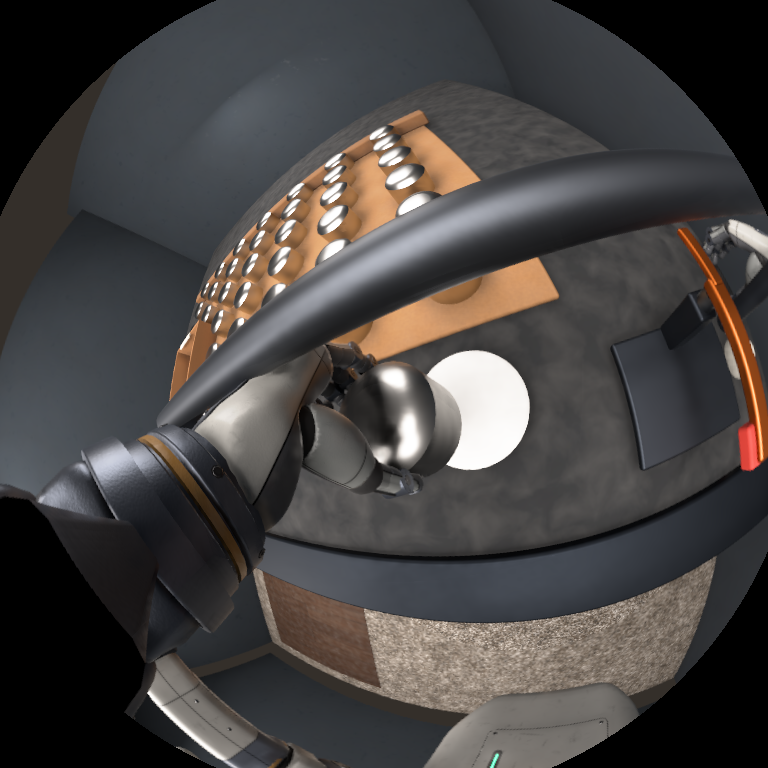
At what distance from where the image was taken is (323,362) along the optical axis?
0.410ft

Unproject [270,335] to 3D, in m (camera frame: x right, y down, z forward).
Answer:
(-0.037, -0.016, 0.076)

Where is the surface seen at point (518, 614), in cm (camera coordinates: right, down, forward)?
(15.5, 26.5, 17.3)

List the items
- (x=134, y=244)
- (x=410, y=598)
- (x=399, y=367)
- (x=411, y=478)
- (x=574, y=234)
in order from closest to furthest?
1. (x=574, y=234)
2. (x=411, y=478)
3. (x=399, y=367)
4. (x=410, y=598)
5. (x=134, y=244)

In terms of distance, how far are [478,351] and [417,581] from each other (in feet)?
0.98

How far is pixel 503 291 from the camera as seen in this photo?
0.28 metres

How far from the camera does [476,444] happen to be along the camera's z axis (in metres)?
0.26

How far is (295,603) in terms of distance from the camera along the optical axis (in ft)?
3.94

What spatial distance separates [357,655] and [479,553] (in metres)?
1.60

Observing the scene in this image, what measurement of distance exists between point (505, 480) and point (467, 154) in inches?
25.08

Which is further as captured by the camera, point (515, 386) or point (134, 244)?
point (134, 244)

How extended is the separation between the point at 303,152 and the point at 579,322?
191.0 cm

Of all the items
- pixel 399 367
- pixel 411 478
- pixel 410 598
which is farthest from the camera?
pixel 410 598

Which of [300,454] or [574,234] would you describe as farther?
[300,454]

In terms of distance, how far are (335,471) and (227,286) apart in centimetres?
89.0

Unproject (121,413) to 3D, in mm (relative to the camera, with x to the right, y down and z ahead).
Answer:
(-1784, 201, 1039)

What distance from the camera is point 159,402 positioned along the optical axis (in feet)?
4.37

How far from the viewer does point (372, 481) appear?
119 millimetres

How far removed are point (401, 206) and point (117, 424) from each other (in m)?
2.01

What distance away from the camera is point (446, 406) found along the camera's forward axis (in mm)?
172

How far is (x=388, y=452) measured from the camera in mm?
156

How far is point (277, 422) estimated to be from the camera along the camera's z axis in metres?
0.08

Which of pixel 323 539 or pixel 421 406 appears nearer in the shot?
pixel 421 406
